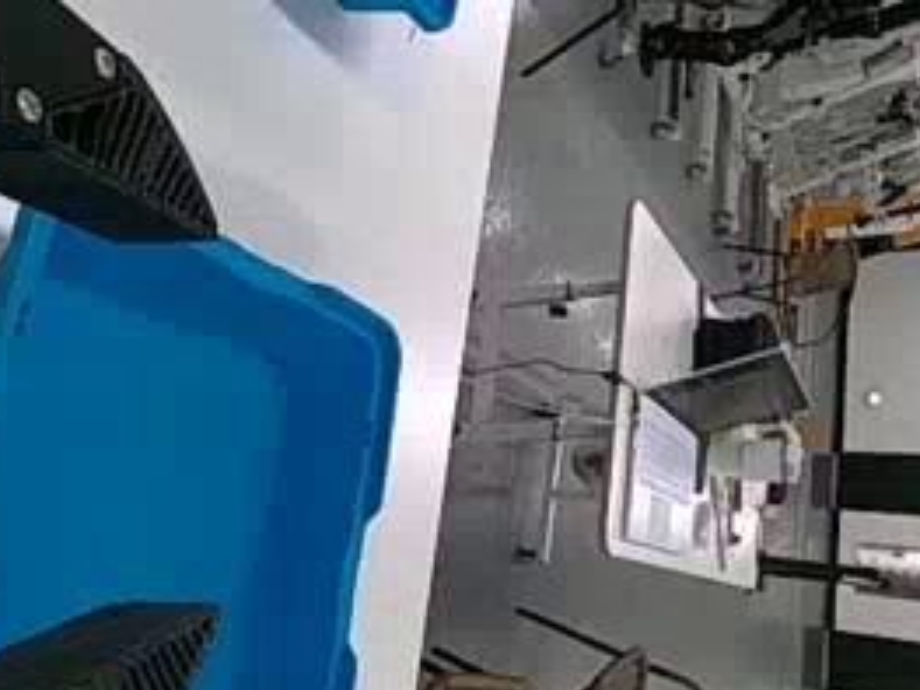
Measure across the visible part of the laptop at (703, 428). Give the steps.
Physical size ≈ 35.5 cm
Edges: (627, 533), (759, 352)
Size in the image = sqrt((759 - 627)^2 + (533 - 352)^2) = 224 px
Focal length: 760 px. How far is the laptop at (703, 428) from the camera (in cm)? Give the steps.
Depth = focal length * physical size / size in the image = 760 * 35.5 / 224 = 120.4 cm
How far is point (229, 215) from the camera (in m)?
0.461
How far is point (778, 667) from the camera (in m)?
6.752
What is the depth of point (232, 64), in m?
0.461
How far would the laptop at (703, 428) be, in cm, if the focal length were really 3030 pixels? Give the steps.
Depth = focal length * physical size / size in the image = 3030 * 35.5 / 224 = 480.2 cm
